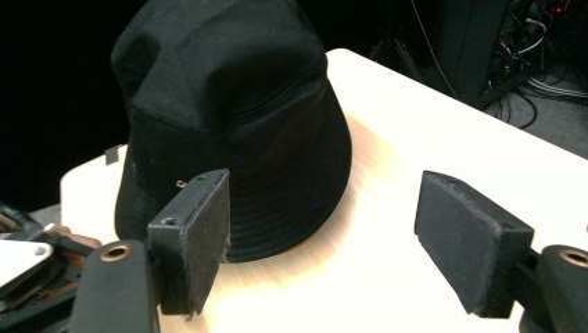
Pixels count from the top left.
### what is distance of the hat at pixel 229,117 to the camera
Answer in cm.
21.1 centimetres

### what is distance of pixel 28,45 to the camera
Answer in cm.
85.0 centimetres

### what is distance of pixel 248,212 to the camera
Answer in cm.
27.3 centimetres

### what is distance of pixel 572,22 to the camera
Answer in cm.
144.1 centimetres

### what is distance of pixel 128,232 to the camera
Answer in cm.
27.4 centimetres

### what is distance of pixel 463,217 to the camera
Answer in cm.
7.7 centimetres

